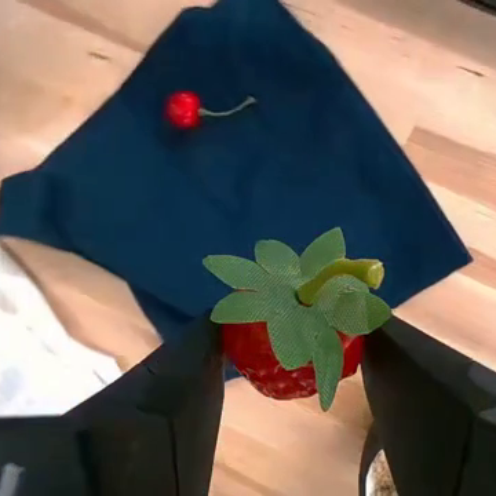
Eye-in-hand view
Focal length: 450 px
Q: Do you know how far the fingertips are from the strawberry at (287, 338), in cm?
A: 1.9 cm
